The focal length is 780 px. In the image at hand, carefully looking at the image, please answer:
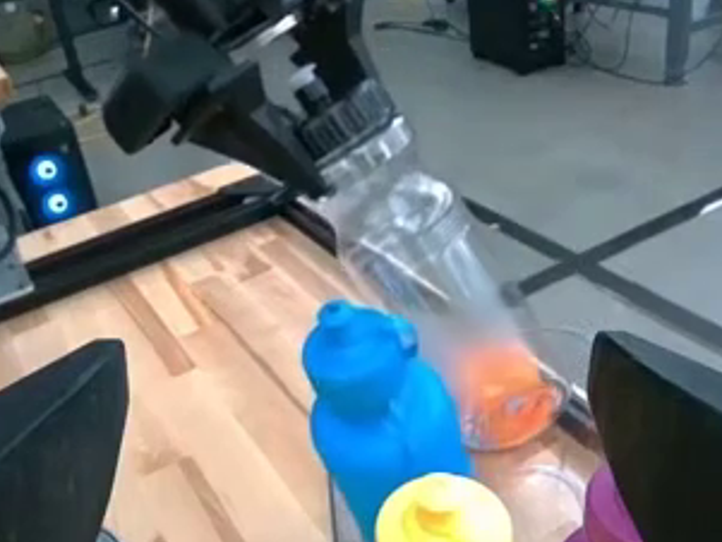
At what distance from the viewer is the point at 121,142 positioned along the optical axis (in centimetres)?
35.9

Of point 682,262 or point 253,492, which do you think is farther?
point 682,262

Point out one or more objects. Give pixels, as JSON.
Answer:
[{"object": "clear bottle", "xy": [408, 248]}]

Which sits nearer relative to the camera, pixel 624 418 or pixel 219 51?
pixel 624 418

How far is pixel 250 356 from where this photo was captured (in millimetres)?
674

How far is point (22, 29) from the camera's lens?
403.0 centimetres

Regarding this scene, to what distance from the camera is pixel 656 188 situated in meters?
2.71

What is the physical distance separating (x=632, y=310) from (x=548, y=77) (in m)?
1.81

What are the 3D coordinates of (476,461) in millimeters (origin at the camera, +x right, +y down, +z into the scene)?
(77, 129, 542)

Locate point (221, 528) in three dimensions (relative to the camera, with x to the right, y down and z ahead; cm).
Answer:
(-9.3, 17.1, 51.8)

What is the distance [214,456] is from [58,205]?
1902mm

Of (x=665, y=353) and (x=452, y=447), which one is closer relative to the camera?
(x=665, y=353)

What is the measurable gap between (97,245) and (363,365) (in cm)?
57.8

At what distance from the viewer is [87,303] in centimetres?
77.2

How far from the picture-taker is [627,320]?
6.990ft

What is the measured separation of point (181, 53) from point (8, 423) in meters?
0.29

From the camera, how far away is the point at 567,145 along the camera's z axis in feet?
10.03

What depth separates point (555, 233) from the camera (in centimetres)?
252.6
